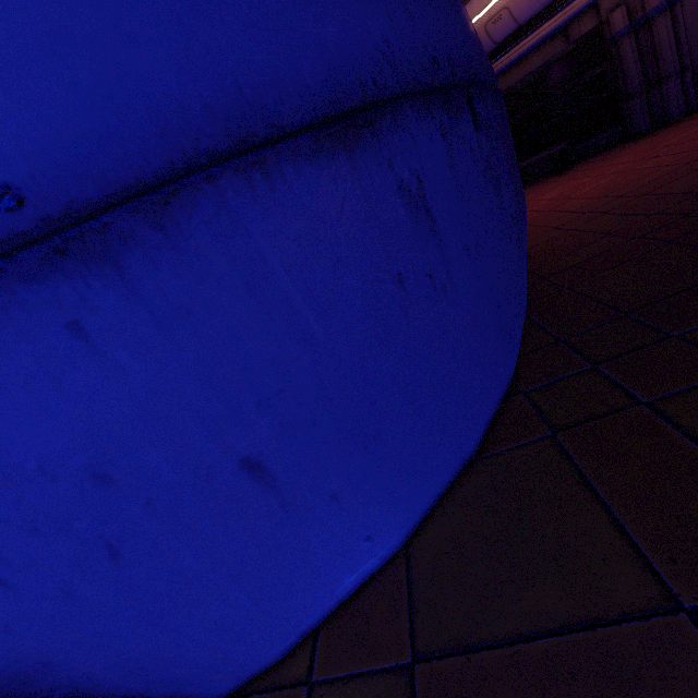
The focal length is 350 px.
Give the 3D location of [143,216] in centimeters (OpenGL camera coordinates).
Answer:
(-48, 31, -81)

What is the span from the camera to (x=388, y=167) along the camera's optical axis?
1.17 m

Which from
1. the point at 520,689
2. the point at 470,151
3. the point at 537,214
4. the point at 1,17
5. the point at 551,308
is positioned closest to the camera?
the point at 1,17

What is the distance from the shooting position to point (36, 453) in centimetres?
80

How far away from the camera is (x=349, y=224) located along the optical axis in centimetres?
110

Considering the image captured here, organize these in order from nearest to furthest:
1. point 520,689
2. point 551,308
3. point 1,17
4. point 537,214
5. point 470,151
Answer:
point 1,17, point 520,689, point 470,151, point 551,308, point 537,214

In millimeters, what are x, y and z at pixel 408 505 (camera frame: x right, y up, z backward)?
(266, -701, -1562)

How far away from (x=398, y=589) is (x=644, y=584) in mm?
894

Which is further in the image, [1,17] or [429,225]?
[429,225]

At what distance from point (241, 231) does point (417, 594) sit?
1.57m

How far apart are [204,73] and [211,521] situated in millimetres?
1203

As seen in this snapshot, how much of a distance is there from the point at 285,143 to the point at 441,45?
1009 millimetres

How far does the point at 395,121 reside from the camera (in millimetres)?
1175

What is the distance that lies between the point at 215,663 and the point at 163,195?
157 cm

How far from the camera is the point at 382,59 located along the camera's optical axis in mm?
1155

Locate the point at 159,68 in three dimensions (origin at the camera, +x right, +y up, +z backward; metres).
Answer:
(-0.44, 0.66, -0.82)

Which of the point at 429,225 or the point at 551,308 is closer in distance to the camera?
the point at 429,225

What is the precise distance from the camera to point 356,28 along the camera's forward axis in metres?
1.11

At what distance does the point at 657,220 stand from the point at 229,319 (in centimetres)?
452

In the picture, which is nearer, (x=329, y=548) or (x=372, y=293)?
(x=372, y=293)

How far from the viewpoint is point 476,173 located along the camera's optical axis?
1571 mm

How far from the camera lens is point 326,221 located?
41.4 inches

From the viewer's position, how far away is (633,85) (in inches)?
309
